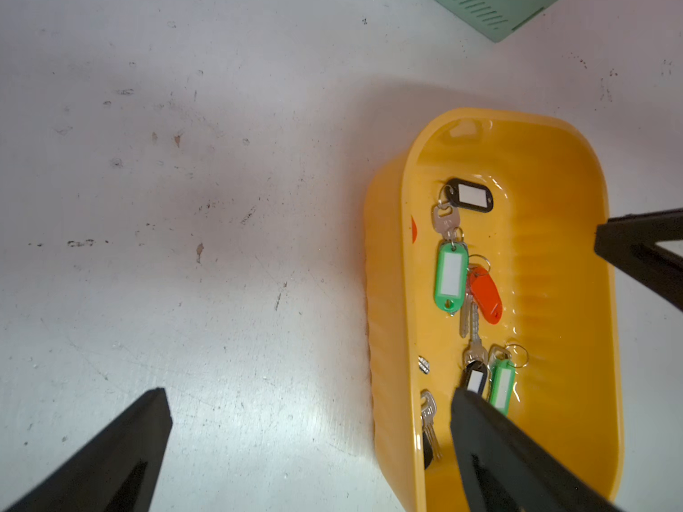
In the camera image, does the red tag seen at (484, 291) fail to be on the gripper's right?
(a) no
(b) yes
a
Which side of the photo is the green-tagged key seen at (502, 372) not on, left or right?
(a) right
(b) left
b
